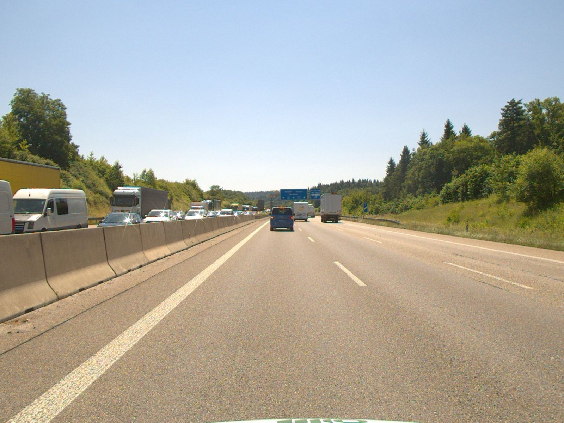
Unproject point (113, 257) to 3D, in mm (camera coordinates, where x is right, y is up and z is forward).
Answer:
(-4047, -1045, 13778)

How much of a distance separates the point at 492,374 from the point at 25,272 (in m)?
7.14

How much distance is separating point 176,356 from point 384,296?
209 inches

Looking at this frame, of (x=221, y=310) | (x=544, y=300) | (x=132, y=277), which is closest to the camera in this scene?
(x=221, y=310)

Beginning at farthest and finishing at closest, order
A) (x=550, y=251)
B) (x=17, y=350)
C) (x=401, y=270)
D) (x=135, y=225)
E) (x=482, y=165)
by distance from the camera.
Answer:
(x=482, y=165) → (x=550, y=251) → (x=135, y=225) → (x=401, y=270) → (x=17, y=350)

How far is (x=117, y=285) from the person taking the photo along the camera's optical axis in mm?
11775

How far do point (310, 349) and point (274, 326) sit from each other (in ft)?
4.34

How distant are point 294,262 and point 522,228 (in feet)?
80.7

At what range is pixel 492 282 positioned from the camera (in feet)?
41.0

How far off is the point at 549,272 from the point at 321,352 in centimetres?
1076

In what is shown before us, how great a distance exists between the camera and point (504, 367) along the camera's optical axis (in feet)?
18.5

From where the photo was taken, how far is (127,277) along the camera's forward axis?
1315 centimetres

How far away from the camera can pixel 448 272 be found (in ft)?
48.2

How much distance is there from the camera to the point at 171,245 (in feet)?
68.5

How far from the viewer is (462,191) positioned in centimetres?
7393

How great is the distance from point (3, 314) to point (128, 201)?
54.2 meters

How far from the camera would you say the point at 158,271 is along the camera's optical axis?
1450 cm

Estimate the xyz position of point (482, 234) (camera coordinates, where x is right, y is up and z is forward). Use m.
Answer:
(12.28, -1.33, 34.67)

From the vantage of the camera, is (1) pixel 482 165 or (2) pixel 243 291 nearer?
(2) pixel 243 291

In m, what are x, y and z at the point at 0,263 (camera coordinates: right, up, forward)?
(-4.08, -0.71, 8.31)

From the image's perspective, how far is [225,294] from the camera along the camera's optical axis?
10581 millimetres

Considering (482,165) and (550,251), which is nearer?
(550,251)

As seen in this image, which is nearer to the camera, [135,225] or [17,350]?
[17,350]
